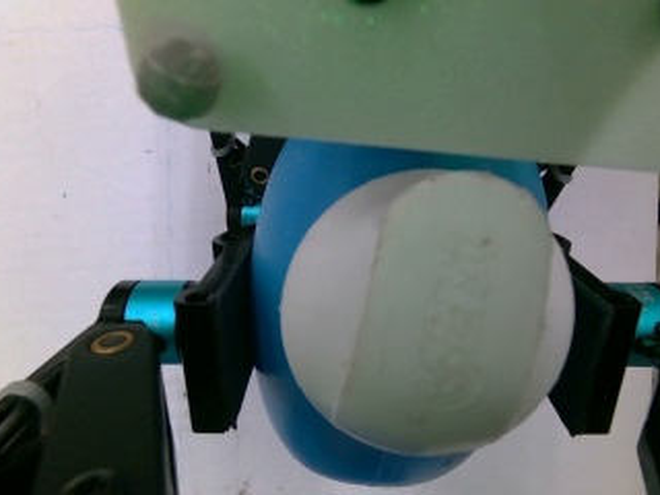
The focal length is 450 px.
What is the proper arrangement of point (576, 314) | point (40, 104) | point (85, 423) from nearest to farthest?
1. point (85, 423)
2. point (576, 314)
3. point (40, 104)

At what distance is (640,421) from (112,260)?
0.347 meters

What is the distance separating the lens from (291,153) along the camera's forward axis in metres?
0.081

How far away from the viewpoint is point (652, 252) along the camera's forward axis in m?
0.266

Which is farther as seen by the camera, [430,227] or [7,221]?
[7,221]

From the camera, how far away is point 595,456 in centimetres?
27.4

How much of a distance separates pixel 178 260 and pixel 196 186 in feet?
0.157

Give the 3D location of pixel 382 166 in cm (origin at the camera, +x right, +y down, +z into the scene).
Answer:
(0.8, -1.3, 6.9)

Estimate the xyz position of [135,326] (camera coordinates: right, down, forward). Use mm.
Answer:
(-32, 13, 75)

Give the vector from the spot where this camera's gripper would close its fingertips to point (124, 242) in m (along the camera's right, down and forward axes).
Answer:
(-0.142, -0.011, 0.172)

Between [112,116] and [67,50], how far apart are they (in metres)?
0.049

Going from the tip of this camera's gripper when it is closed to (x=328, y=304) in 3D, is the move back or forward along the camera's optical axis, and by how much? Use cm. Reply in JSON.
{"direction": "back", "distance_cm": 5.1}

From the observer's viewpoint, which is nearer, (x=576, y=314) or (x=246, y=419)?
(x=576, y=314)

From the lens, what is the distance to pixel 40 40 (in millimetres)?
282

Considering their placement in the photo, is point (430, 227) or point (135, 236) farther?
point (135, 236)

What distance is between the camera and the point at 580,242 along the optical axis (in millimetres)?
268

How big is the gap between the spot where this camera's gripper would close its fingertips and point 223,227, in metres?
0.186

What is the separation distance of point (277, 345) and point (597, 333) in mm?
56

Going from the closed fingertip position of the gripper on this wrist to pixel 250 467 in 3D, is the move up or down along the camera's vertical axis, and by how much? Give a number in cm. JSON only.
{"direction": "down", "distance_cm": 13.3}

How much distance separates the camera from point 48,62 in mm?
282

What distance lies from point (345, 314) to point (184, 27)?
0.038 metres

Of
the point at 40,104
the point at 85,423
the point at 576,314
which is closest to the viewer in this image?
the point at 85,423

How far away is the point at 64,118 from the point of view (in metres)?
0.284

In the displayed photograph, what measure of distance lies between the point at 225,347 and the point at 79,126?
10.36 inches

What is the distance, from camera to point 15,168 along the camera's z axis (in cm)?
28.7

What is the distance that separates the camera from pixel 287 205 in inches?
3.13

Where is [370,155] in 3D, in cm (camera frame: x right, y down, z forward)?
(0.6, -1.4, 7.0)
